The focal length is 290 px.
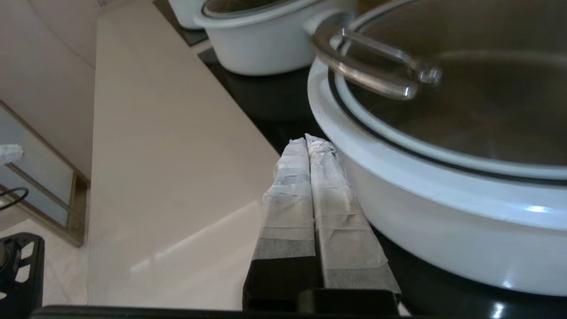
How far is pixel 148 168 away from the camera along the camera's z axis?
44.9 cm

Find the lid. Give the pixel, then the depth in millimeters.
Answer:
[465, 115], 325 millimeters

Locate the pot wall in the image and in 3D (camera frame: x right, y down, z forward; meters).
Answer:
(443, 221), at (0.110, 0.042, 0.196)

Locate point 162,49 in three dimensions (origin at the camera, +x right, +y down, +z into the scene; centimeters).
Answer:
(-34.8, -31.4, 80.2)

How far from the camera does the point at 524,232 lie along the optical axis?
0.167 metres

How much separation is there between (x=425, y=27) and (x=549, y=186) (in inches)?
10.97

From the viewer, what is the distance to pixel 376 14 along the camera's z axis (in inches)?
13.39

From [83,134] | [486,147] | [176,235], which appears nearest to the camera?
[486,147]

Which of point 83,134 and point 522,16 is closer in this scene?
point 522,16

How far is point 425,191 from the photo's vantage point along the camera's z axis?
0.174m

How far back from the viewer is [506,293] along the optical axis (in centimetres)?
22.5

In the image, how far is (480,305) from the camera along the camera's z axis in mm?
223

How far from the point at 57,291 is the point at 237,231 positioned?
1.556m

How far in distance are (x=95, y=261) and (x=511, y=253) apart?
0.418 metres

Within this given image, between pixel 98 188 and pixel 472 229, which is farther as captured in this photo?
pixel 98 188

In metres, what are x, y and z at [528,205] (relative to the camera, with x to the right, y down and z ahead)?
(0.127, 0.023, 0.148)

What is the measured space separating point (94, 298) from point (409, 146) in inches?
13.99

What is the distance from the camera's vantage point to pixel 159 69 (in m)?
0.707

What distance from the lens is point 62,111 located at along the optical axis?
153.5 cm
